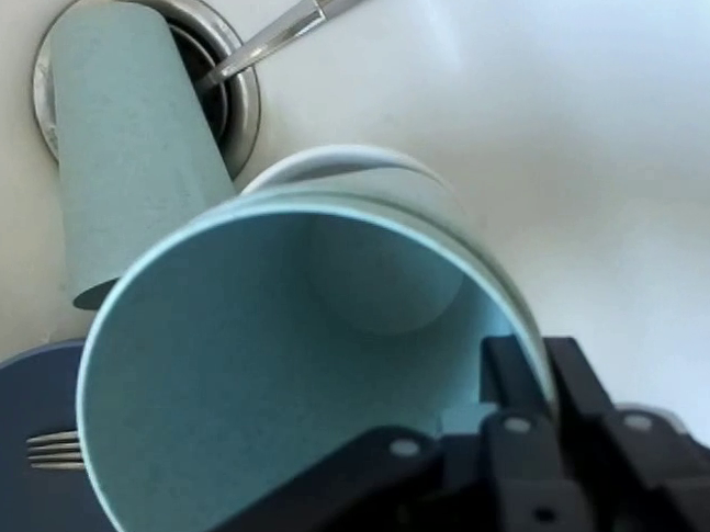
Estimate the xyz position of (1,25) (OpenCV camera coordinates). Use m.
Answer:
(-0.174, -0.118, 0.410)

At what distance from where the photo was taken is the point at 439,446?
12.0 cm

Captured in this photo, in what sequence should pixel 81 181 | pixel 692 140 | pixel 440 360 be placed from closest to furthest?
1. pixel 440 360
2. pixel 692 140
3. pixel 81 181

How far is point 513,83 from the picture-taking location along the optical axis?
40.0cm

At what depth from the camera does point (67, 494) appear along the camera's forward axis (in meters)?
0.45

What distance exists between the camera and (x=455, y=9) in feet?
1.31

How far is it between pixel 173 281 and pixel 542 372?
0.09 metres

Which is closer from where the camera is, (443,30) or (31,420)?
(443,30)

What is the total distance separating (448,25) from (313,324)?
8.50 inches

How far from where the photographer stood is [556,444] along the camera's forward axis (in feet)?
0.39

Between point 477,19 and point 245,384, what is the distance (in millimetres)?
256

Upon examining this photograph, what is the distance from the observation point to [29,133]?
42.4 centimetres

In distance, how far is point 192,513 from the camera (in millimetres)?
179

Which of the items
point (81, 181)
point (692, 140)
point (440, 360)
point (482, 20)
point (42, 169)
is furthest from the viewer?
point (42, 169)

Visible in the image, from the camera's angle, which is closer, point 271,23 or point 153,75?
point 153,75

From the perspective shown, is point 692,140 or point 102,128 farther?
point 102,128

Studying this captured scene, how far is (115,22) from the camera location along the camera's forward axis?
1.296 ft

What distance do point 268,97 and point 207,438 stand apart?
0.855 ft

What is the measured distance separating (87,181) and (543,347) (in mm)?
271

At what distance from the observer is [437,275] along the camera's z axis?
0.25 meters

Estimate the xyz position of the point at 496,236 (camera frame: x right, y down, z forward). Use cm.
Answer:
(7.5, -1.6, 42.5)

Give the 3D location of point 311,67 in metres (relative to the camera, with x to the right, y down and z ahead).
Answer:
(-0.022, -0.101, 0.415)
